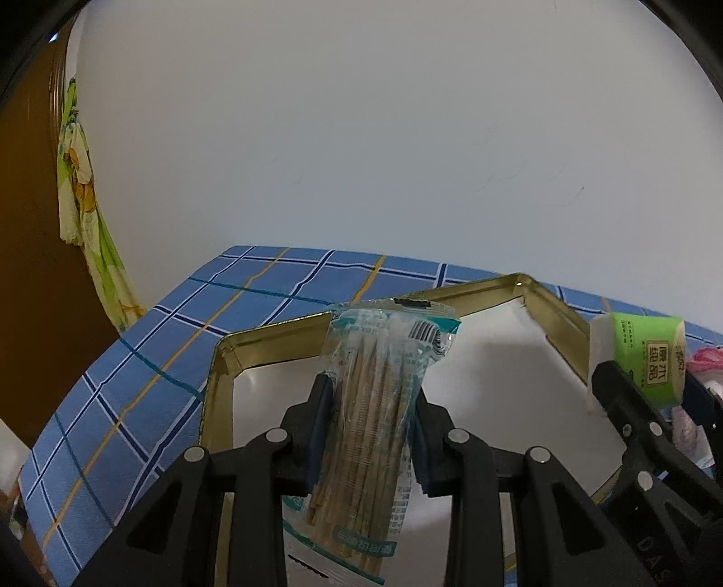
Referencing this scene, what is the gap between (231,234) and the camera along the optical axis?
465 millimetres

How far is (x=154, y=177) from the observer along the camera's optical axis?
0.440 m

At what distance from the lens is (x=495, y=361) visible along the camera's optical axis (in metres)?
0.209

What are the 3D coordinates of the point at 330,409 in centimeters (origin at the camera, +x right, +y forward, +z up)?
(-1.3, 10.2, -3.8)

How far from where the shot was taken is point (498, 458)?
0.070 m

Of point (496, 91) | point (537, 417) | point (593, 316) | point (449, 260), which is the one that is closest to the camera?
point (537, 417)

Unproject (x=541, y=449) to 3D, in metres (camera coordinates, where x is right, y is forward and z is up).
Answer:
(0.055, 0.065, -0.043)

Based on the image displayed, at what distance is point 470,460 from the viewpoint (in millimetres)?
67

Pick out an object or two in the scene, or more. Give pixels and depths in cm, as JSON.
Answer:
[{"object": "tray", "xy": [548, 303], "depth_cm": 21.2}]

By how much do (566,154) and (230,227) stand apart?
0.530m

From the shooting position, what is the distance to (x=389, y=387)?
9.8 cm

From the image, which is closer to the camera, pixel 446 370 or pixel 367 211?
pixel 446 370

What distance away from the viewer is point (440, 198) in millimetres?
304

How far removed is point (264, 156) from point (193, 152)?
0.577ft

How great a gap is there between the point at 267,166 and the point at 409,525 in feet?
1.455

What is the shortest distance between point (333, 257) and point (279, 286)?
9.0 cm

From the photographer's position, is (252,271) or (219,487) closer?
(219,487)

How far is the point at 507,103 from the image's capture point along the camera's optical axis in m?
0.204
